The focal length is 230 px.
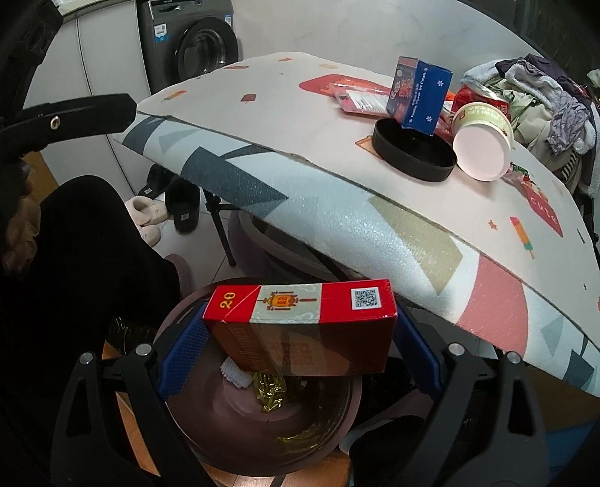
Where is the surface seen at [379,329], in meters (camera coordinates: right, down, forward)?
(0.033, 0.037, 0.088)

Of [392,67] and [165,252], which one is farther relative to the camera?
[392,67]

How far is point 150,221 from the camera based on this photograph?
2.380 feet

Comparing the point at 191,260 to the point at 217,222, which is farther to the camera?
the point at 191,260

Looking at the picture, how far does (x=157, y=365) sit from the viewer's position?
6.1 cm

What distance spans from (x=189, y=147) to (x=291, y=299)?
0.653ft

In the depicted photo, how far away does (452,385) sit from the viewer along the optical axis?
0.161ft

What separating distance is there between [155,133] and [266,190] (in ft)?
0.65

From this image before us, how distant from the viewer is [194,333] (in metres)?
0.09

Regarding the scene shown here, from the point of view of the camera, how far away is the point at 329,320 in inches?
3.44

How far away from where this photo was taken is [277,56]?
0.49m

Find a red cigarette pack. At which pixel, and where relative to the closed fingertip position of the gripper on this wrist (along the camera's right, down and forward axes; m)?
[300,330], offset (-0.001, 0.001, -0.038)

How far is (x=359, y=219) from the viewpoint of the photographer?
15.8 cm

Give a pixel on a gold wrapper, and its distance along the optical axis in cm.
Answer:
[272,390], 38.6 cm

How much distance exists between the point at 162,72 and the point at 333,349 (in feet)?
3.54

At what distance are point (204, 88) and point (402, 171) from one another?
358mm

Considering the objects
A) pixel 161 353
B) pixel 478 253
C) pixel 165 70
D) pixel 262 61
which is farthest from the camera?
pixel 165 70

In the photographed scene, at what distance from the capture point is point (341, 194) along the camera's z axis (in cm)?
17.0

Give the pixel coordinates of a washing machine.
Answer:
[191, 45]

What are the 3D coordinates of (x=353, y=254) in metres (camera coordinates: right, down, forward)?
(0.035, 0.009, 0.149)

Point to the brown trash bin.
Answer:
(210, 431)
